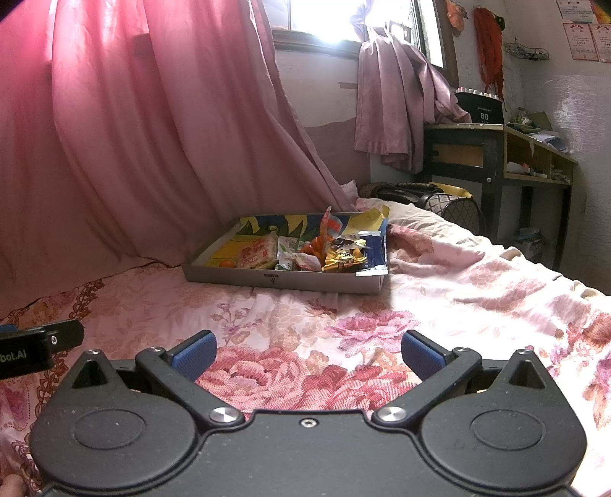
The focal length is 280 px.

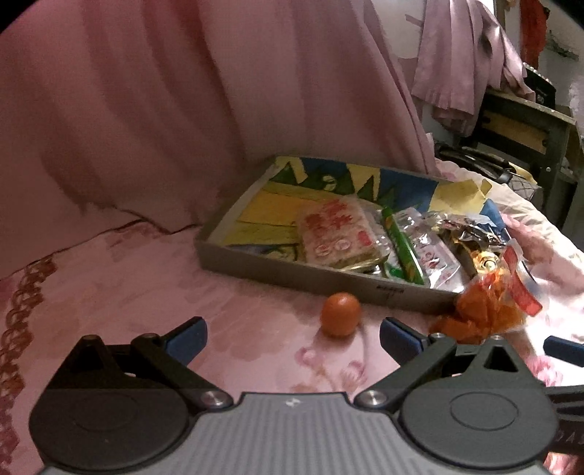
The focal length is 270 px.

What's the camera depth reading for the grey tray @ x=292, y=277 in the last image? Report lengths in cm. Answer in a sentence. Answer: Looking through the camera, the grey tray @ x=292, y=277 in the last image is about 23.2 centimeters away.
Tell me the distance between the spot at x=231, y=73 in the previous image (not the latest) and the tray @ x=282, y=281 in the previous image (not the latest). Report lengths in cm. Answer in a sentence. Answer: Measured point to point, the spot at x=231, y=73 in the previous image (not the latest) and the tray @ x=282, y=281 in the previous image (not the latest) are 50.1 centimeters apart.
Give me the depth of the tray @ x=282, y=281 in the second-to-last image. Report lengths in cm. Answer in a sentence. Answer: The distance from the camera to the tray @ x=282, y=281 in the second-to-last image is 43.4 centimeters.
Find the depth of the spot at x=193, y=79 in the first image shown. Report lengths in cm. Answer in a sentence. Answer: The spot at x=193, y=79 in the first image shown lies at roughly 49.5 centimeters from the camera.
